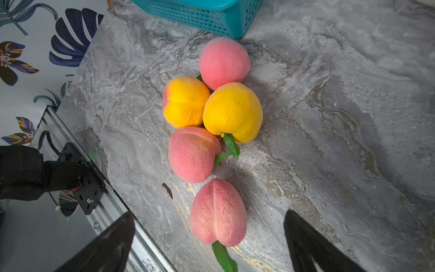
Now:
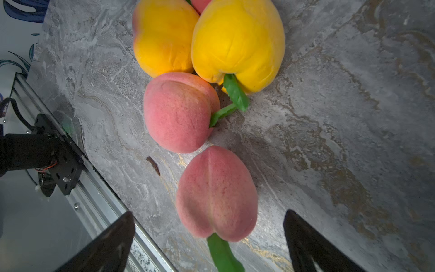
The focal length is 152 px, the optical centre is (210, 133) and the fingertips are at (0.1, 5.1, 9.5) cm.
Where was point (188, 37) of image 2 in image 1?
[201, 105]
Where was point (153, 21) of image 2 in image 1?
[179, 96]
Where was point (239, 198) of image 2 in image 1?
[233, 215]
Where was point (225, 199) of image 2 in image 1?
[224, 216]
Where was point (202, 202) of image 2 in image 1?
[209, 218]
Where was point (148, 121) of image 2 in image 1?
[173, 161]
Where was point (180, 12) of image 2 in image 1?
[196, 90]
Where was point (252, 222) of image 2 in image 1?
[242, 232]
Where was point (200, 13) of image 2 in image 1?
[210, 90]
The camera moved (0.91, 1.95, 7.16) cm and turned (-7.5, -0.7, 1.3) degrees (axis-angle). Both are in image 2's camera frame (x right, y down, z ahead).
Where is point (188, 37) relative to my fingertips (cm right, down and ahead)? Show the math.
Same point in image 1: (201, 105)
Lens distortion: small, but non-square pixels can throw off triangulation
Estimated depth ≈ 15.0 cm
Right of the camera ≈ -2.2 cm
Down from the camera ≈ -8.8 cm
From the fingertips = (right, down, depth) − fingertips = (-2.2, -8.8, 15.0) − (0.1, 5.1, 9.5) = (-2.3, -13.9, 5.5) cm
If I closed now, would that point be between the fingertips? no
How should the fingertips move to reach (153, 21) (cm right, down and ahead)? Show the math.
Same point in image 1: (179, 96)
Lens distortion: small
With the camera's turn undone = (179, 96) rotated by (7.5, 0.7, -1.3) degrees = (179, 75)
Shift in y = 75 − 21 = 54 px
Pixels from centre = 75 − 133 = -58 px
Depth = (focal length × move down − pixels from centre × move ahead) / shift = (152 × 1.95 − (-58) × 7.16) / 54 = (296.4 − (-415.28)) / 54 = 711.68 / 54 = 13.2 cm
Right of the camera ≈ -4.9 cm
Down from the camera ≈ -9.0 cm
From the fingertips = (right, down, depth) − fingertips = (-4.9, -9.0, 13.2) − (0.1, 5.1, 9.5) = (-5.0, -14.1, 3.7) cm
If I closed now, would that point be between the fingertips? no
